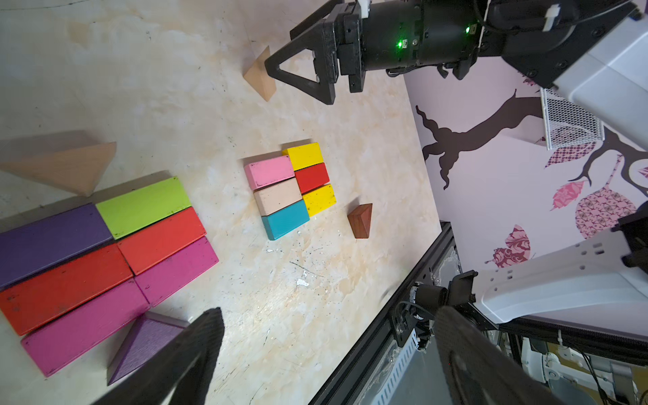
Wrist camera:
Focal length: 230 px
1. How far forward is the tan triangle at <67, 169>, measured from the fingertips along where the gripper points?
Approx. 8.3 cm
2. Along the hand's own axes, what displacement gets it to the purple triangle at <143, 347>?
Left 13.7 cm, down 8.4 cm, forward 4.0 cm
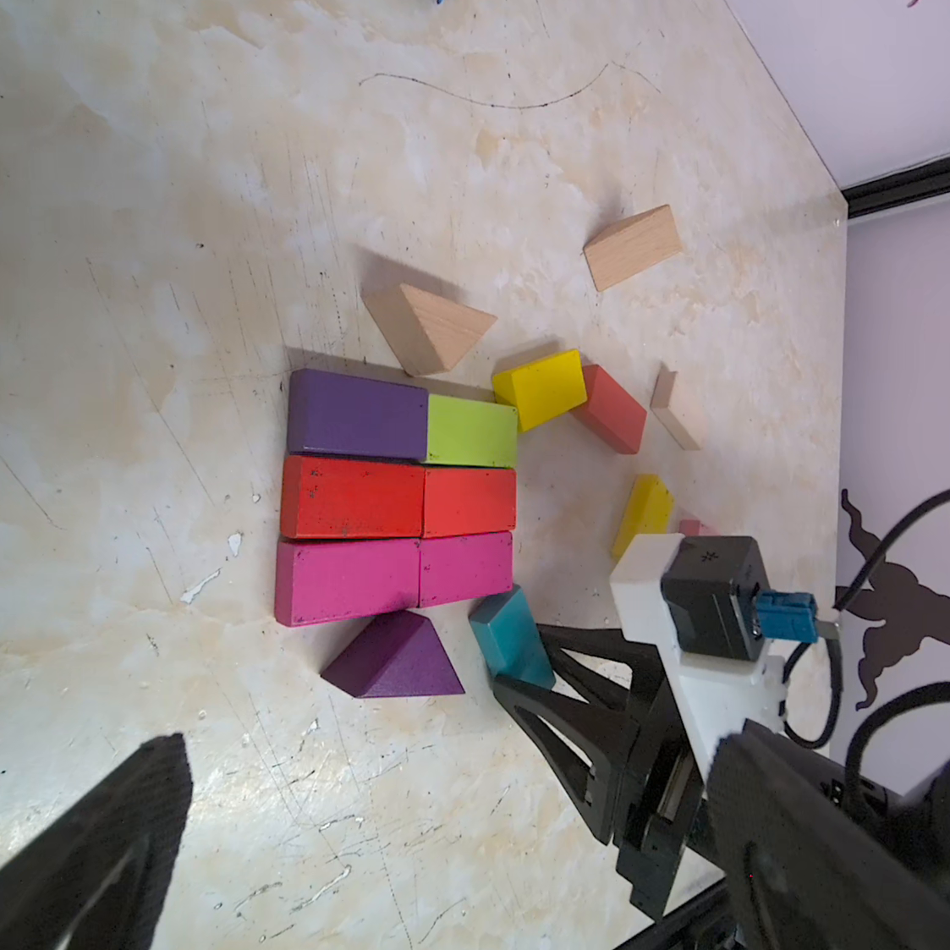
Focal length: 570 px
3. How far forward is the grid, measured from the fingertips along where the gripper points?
Approx. 14.8 cm
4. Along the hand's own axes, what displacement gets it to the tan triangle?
Left 0.4 cm, up 2.3 cm, forward 17.2 cm
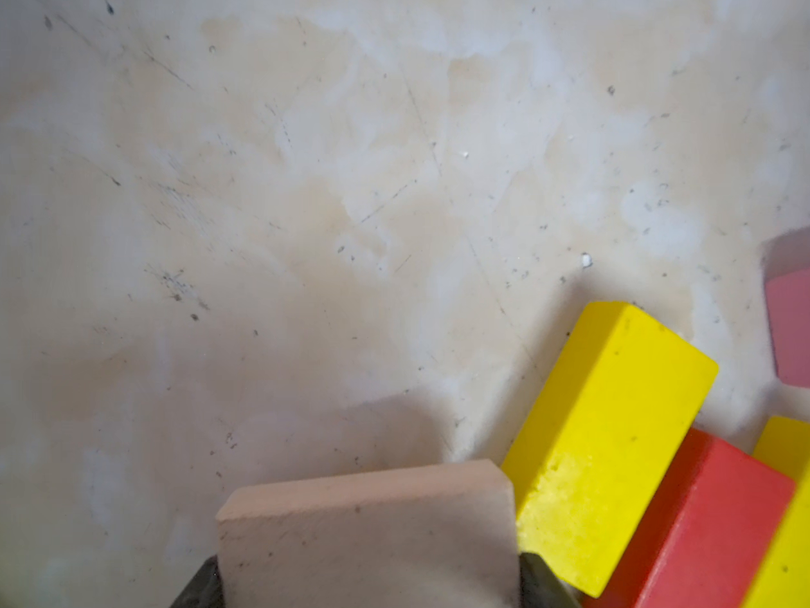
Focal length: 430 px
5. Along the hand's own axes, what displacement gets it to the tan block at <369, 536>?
Right 0.1 cm, up 2.1 cm, back 0.6 cm
